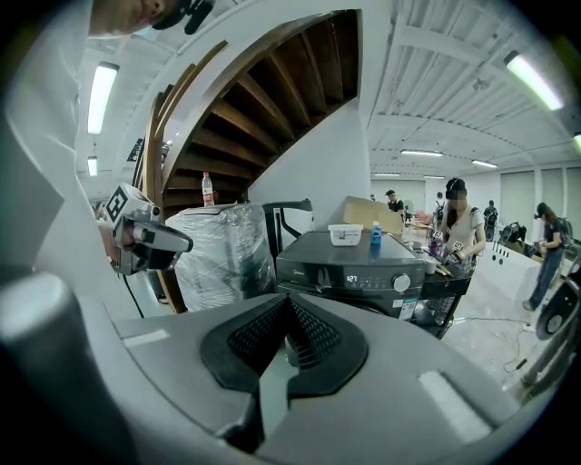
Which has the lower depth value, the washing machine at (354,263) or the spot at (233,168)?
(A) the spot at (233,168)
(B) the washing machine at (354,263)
(B)
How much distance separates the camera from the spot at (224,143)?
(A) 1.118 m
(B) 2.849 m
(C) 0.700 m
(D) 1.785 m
(A)
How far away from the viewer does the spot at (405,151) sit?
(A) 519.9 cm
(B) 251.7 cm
(B)
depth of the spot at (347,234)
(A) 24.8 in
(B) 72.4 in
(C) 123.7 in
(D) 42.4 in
(A)
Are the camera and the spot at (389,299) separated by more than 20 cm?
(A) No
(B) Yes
(B)
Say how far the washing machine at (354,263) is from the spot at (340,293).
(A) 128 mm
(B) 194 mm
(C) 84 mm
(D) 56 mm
(A)
